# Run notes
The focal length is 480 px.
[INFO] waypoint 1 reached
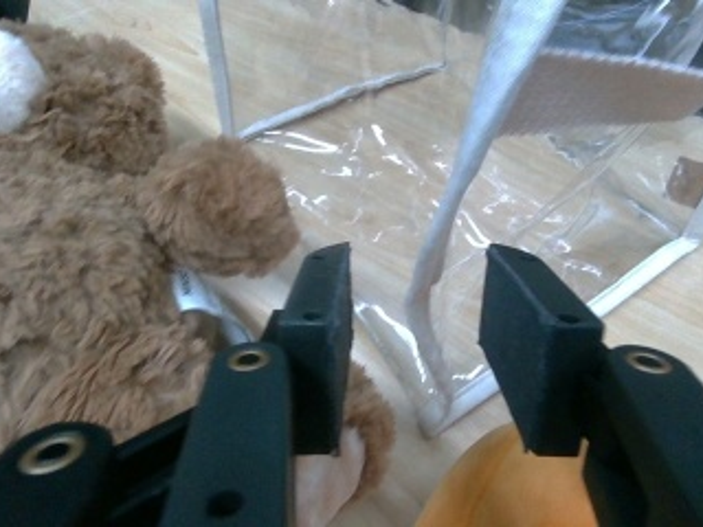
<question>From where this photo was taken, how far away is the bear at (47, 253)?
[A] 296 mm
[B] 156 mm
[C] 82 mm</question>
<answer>[B] 156 mm</answer>
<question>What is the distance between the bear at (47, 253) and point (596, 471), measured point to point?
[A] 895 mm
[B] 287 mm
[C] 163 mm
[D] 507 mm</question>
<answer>[C] 163 mm</answer>
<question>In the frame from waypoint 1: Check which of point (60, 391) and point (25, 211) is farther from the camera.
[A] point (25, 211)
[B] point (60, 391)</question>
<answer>[A] point (25, 211)</answer>
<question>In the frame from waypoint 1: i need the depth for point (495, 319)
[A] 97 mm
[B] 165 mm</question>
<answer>[A] 97 mm</answer>
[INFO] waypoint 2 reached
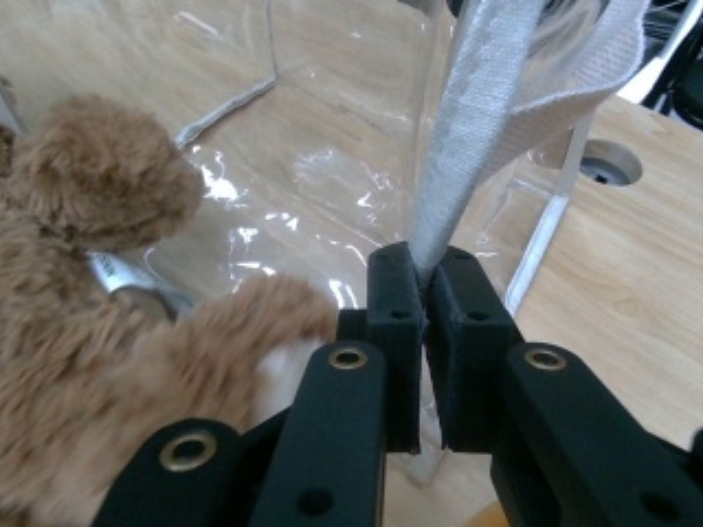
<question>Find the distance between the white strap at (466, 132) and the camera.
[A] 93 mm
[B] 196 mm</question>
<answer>[A] 93 mm</answer>
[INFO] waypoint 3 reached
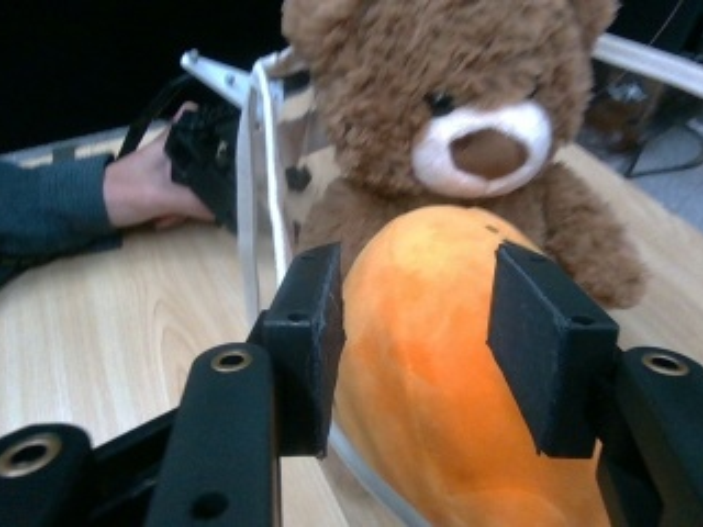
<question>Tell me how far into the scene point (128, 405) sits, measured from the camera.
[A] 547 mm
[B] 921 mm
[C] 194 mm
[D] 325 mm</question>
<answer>[D] 325 mm</answer>
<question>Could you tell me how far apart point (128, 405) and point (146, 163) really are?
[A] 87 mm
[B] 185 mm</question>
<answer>[B] 185 mm</answer>
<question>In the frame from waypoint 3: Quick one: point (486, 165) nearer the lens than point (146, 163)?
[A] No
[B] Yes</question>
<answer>[B] Yes</answer>
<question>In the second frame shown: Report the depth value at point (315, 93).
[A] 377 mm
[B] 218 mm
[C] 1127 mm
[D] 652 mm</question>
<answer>[A] 377 mm</answer>
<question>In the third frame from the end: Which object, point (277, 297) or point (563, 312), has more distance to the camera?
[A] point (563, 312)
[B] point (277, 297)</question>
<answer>[B] point (277, 297)</answer>
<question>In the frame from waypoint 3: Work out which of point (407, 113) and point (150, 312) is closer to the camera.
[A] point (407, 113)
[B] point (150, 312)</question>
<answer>[A] point (407, 113)</answer>
